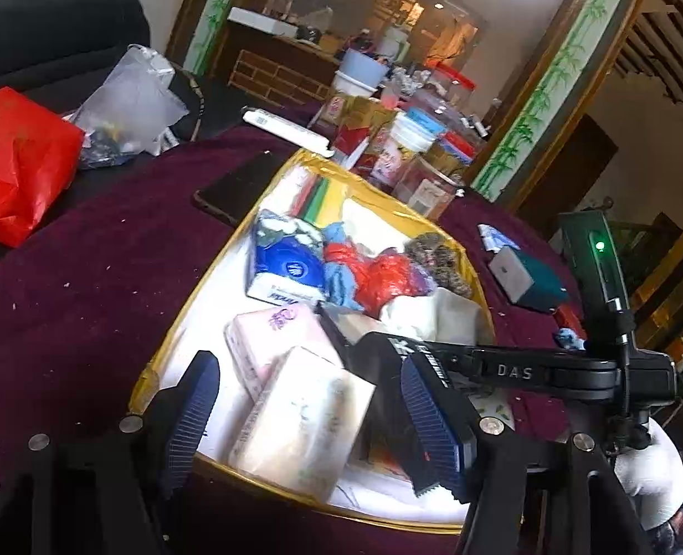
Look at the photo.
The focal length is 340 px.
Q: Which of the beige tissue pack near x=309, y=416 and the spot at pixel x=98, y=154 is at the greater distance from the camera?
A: The spot at pixel x=98, y=154
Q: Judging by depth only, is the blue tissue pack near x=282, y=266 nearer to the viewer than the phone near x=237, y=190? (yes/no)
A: Yes
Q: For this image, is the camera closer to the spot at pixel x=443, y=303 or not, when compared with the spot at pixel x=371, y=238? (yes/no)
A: Yes
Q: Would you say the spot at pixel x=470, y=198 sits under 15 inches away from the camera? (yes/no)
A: No
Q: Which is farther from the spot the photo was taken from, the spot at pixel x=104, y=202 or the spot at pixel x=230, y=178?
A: The spot at pixel x=230, y=178
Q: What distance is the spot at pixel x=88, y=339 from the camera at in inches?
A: 5.7 inches
